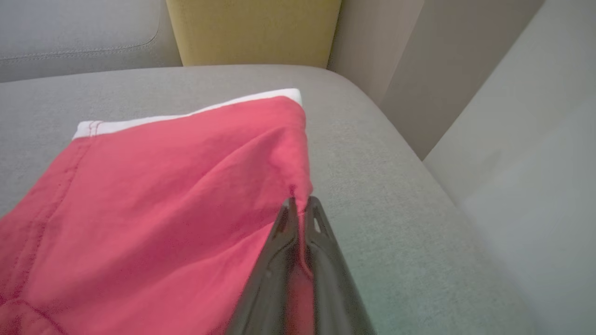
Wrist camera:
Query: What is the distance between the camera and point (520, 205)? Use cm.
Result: 43.1 centimetres.
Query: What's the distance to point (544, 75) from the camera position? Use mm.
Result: 366 millimetres.
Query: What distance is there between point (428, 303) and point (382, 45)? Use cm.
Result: 38.0 centimetres.
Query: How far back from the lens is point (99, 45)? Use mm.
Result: 404 millimetres.
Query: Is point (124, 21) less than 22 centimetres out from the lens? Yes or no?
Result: No.
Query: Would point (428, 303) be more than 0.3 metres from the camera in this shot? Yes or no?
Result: No.
